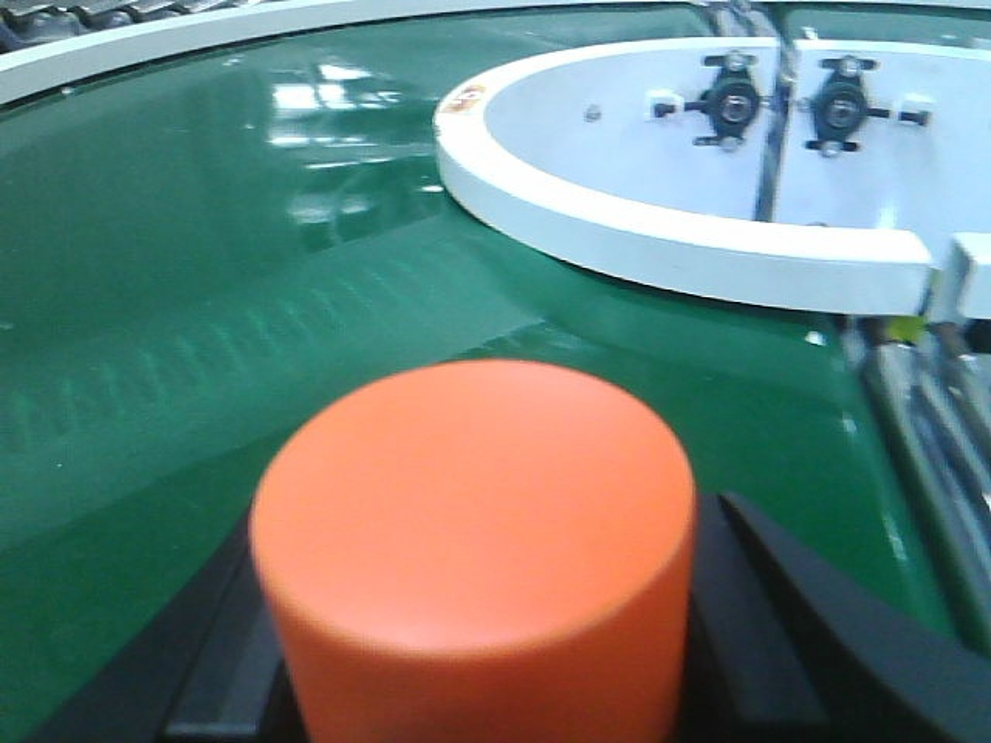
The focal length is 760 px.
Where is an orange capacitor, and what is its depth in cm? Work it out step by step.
Pixel: (473, 527)
Opposite edges: (254, 551), (689, 551)
Size in pixels = 689 - 254 = 435 px
Actual size ≈ 4.2 cm
Distance = focal length · actual size / size in pixels = 760 · 4.2 / 435 = 7.3 cm
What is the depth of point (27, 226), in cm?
54.2
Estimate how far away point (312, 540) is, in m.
0.075
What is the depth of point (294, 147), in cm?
67.9
